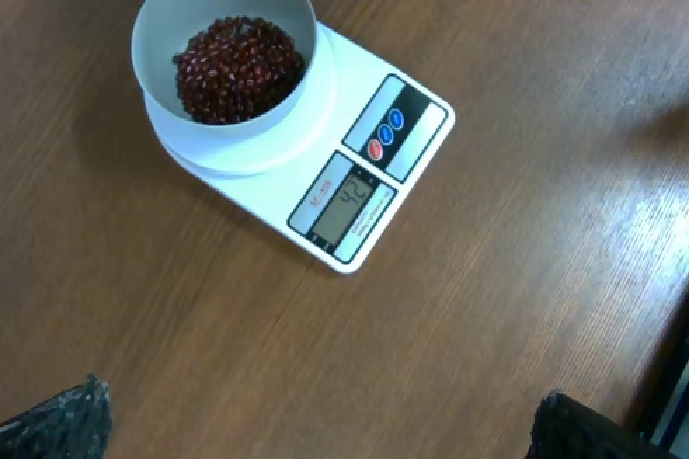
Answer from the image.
What planar move lines the claw up with the bowl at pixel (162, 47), no forward motion? Answer in a sentence. Answer: Aligning the claw with the bowl in the gripper frame takes 117 millimetres left and 62 millimetres up.
Does the hand's line of travel pass the display at pixel (351, 197) at a distance of 27 millimetres or less? Answer: No.
How far the fingers are from the scale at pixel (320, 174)? Answer in a sentence. Answer: The scale lies roughly 259 millimetres from the fingertips.
How far must the end effector move forward until its tips are level with the display at pixel (351, 197)? Answer in a sentence. Answer: Measured along the approach axis, the fingertips are short of the display at pixel (351, 197) by 251 millimetres.
Forward distance along the tool axis, fingertips to the bowl? Answer in a sentence. Answer: The axial distance from the jaws to the bowl is 277 millimetres.
